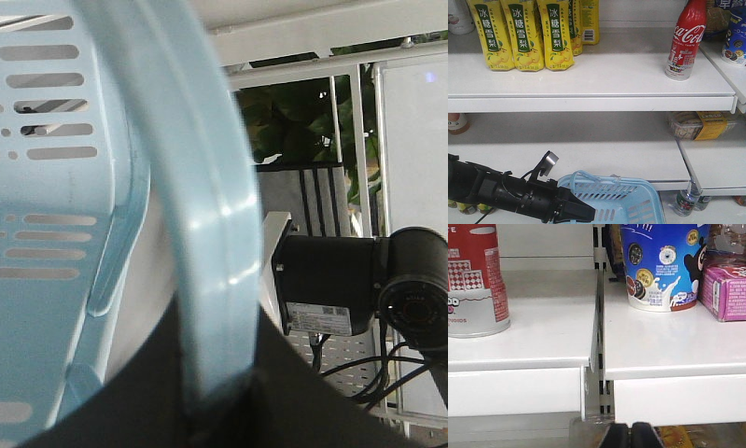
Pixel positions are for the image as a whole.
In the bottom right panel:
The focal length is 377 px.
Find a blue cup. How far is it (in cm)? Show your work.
Pixel: (665, 245)
Edges: (622, 248), (706, 248)
Size in the image = 706 - 622 = 84 px
Actual size ~ 7.5 cm
Depth = focal length * actual size / size in the image = 377 * 7.5 / 84 = 33.7 cm
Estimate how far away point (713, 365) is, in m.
0.233
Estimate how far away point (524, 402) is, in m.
0.246
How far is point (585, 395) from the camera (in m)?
0.250
